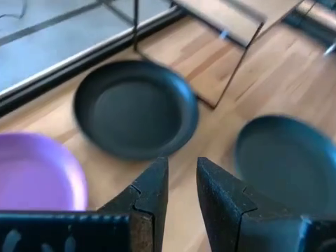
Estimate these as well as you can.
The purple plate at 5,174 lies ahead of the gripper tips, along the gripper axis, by 15.7 cm.
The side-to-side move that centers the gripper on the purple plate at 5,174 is 21.7 cm to the left.
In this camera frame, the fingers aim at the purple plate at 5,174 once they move down.
